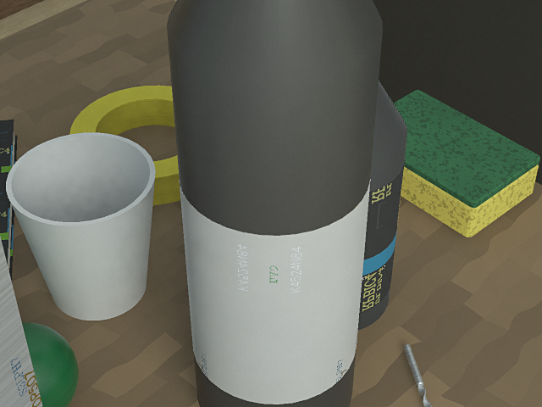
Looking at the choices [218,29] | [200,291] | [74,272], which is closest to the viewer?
[218,29]

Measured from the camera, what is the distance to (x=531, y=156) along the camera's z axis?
2.137ft

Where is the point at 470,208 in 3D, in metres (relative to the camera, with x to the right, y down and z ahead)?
(0.128, 0.003, 0.622)

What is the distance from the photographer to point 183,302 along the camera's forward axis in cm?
59.5

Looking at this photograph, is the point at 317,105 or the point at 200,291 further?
the point at 200,291

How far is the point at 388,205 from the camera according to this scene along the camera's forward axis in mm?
523

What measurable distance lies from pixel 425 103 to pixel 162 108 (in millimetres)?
195

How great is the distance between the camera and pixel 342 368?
494mm

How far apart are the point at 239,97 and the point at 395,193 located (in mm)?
178

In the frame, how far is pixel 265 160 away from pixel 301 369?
132 millimetres

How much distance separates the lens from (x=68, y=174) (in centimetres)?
58.8

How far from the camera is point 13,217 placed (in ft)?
2.145

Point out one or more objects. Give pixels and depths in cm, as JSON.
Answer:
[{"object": "cup", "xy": [85, 190], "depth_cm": 59.7}]

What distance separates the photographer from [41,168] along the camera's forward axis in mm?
574

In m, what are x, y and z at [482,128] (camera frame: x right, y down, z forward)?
(0.148, -0.052, 0.676)

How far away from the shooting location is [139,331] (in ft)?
1.893

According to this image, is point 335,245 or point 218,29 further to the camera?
point 335,245
